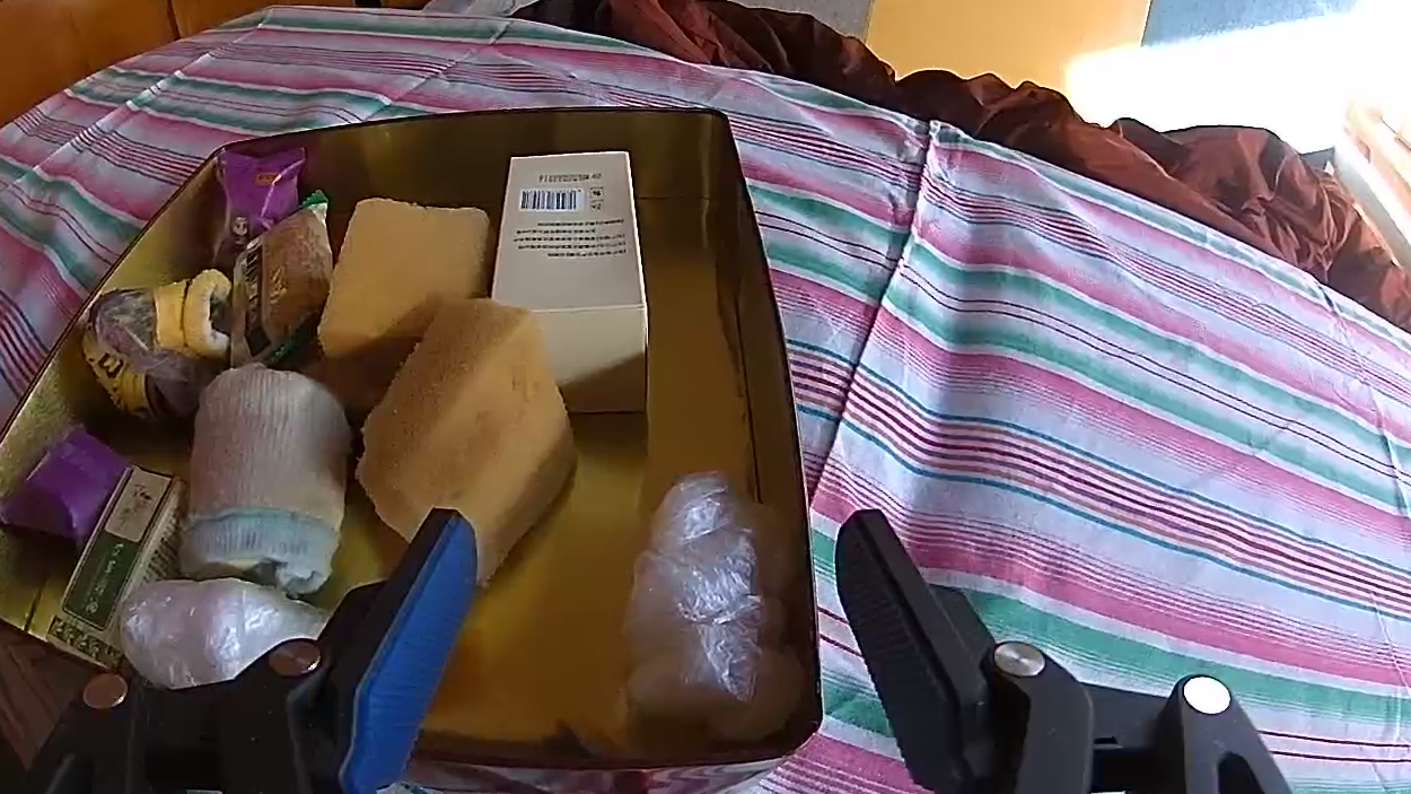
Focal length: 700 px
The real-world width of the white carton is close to 51 millimetres.
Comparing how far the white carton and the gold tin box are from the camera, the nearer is the gold tin box.
